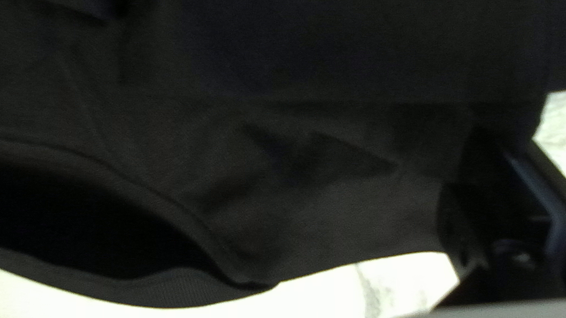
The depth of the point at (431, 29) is 128 millimeters.
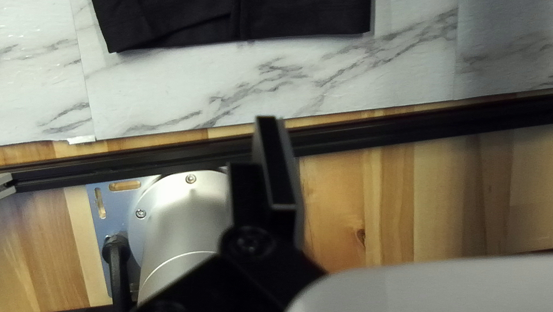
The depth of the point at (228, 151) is 501 millimeters.
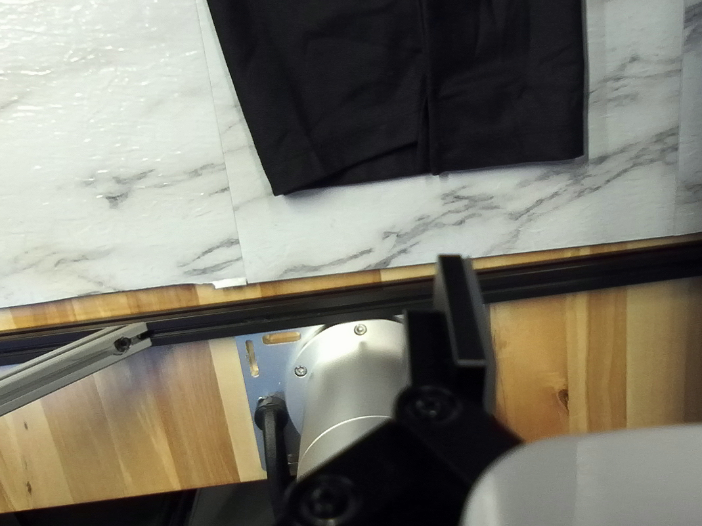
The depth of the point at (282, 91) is 442 millimeters.
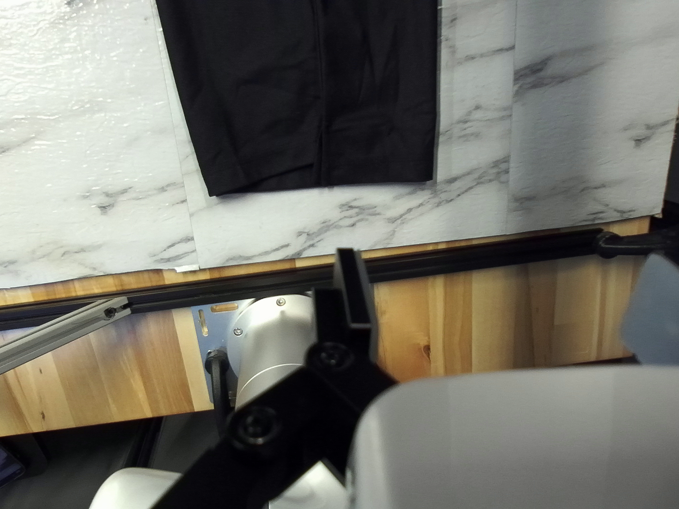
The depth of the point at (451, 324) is 549 millimeters.
